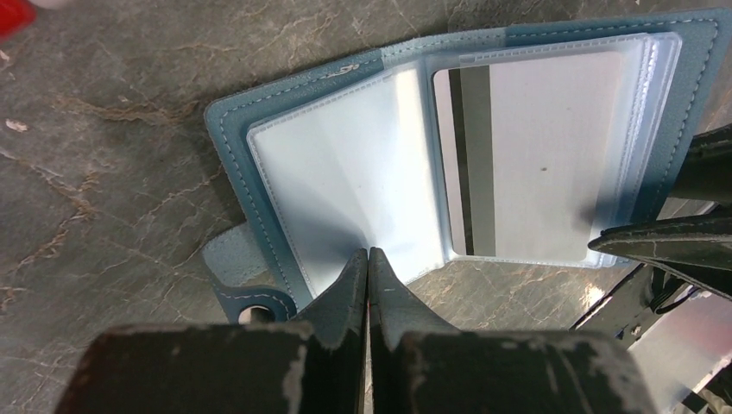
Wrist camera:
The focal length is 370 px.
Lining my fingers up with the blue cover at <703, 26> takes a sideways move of 3.5 in right.
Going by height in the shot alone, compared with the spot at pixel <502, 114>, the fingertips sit lower.
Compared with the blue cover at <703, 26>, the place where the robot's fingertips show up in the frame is lower.
